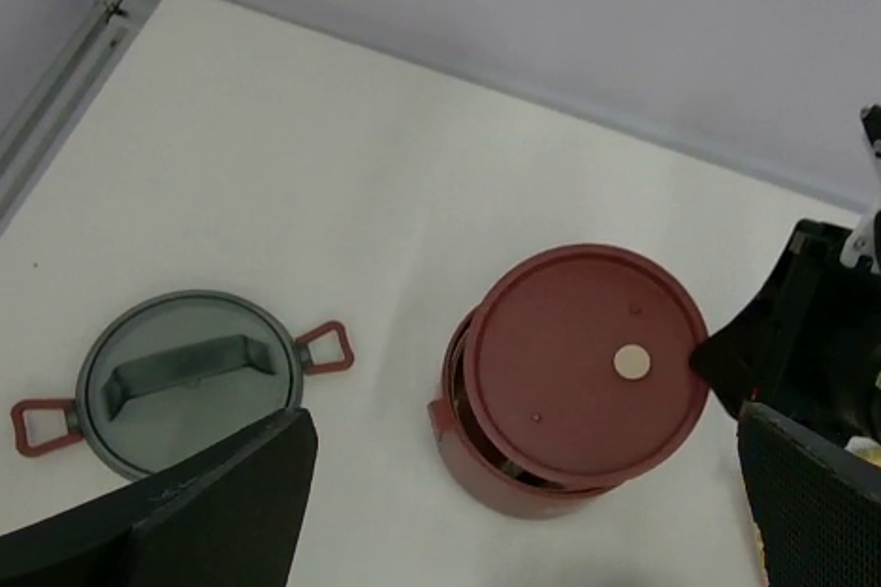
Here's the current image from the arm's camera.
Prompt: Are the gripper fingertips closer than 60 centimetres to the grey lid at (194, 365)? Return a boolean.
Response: True

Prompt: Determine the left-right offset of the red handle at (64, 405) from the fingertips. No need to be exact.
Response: 30 centimetres left.

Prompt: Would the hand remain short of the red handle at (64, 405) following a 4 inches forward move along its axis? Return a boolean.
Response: True

